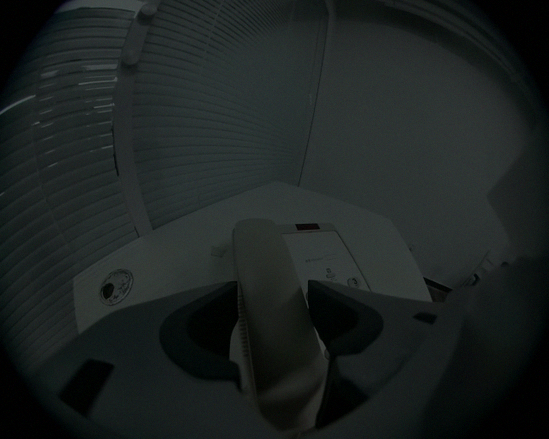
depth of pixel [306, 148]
100.8 centimetres
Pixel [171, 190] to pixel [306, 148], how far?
104.7 centimetres
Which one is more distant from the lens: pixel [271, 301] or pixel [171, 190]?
pixel [171, 190]
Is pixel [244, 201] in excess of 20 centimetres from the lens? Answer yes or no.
yes
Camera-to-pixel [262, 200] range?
44.9 centimetres
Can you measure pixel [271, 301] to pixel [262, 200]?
39.1 centimetres
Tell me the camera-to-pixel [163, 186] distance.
24.7 centimetres
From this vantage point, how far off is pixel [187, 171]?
29.0 centimetres
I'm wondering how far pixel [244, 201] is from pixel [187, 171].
19.2 centimetres
